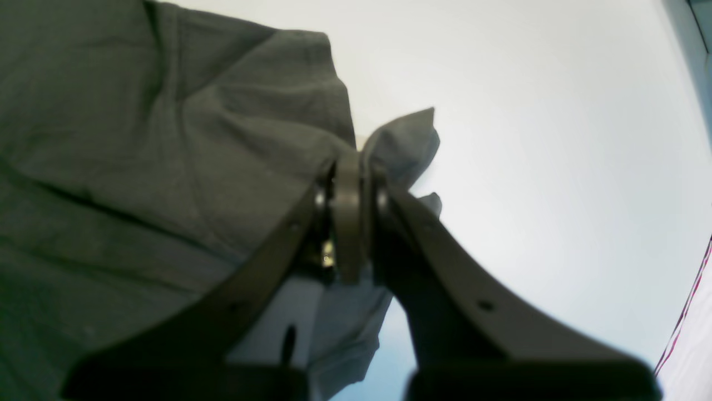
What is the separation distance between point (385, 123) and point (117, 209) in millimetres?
150

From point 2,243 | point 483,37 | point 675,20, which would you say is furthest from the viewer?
point 675,20

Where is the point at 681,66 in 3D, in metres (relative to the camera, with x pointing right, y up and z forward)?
(0.366, 0.152, 0.337)

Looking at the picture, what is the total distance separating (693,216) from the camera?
1.264 ft

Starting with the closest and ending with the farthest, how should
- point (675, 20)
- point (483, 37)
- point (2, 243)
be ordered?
point (2, 243)
point (483, 37)
point (675, 20)

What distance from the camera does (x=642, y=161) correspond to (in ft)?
1.045

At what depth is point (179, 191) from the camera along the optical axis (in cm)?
14.8

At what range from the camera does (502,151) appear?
23.8cm

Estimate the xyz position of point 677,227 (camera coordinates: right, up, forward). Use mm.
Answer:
(395, -33, 369)

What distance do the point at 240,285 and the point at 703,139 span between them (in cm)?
56.6

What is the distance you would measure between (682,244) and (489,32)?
0.397 metres

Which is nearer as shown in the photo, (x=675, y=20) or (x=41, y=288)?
(x=41, y=288)

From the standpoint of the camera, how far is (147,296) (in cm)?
15.1

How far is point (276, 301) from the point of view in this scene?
63mm

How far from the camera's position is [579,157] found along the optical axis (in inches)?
10.80

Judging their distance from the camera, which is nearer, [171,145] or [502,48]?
[171,145]

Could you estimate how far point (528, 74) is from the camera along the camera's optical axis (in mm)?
239

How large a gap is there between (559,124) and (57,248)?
344 millimetres

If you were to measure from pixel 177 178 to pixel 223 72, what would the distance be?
5.8cm

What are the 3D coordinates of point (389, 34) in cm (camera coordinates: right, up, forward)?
(2.1, 10.6, 19.4)

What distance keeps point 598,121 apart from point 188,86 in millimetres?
333

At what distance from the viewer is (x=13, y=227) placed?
133 millimetres

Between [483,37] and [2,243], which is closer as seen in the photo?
[2,243]
